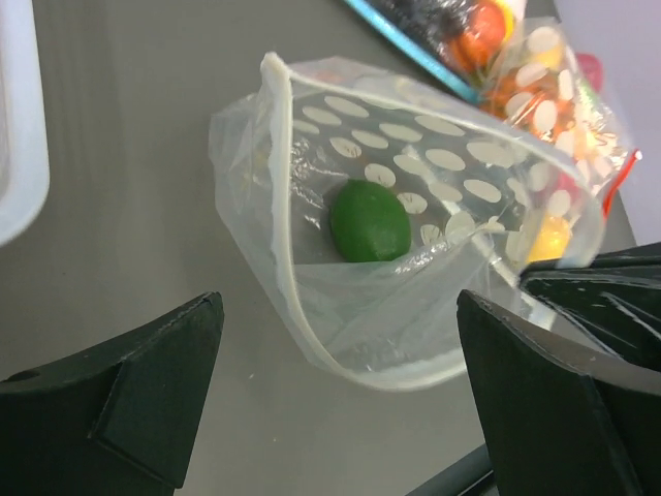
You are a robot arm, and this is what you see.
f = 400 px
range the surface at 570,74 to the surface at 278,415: 16.8 inches.
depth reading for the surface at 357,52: 17.4 inches.
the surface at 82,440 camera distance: 2.8 inches.
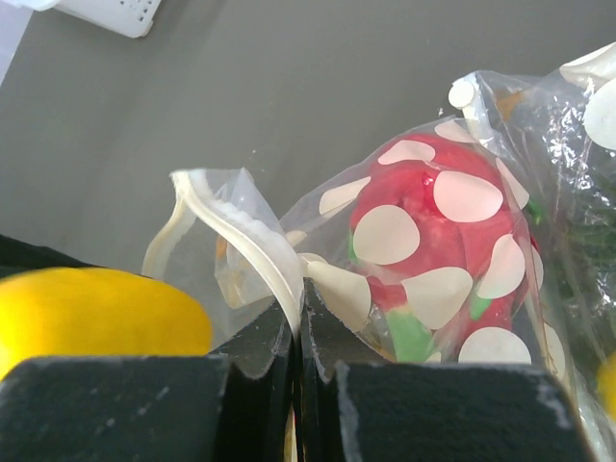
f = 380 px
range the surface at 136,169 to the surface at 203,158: 3.4 inches.
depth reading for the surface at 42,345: 4.4 inches.
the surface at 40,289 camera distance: 4.7 inches.
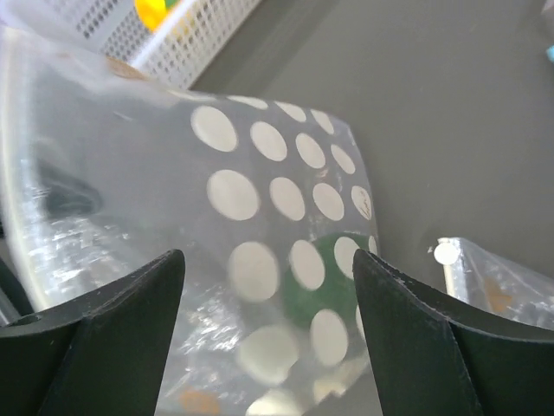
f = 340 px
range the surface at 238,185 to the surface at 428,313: 5.5 inches.
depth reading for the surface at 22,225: 5.4 inches.
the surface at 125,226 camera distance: 6.2 inches.
